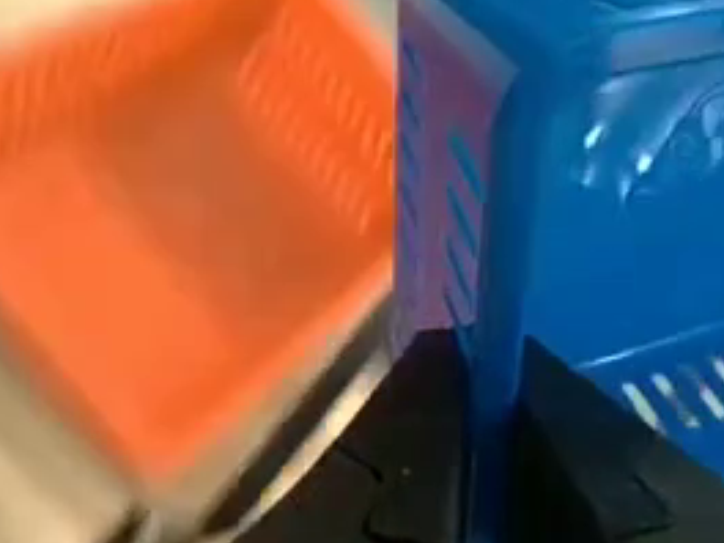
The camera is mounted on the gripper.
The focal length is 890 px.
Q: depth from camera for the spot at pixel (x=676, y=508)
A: About 0.065 m.
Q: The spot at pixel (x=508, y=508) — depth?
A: Approximately 0.088 m.
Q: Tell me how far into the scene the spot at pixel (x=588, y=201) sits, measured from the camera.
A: Its depth is about 0.160 m.
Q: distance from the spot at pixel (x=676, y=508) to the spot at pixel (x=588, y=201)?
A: roughly 0.102 m
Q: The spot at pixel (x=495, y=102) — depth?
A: The depth is 0.079 m.
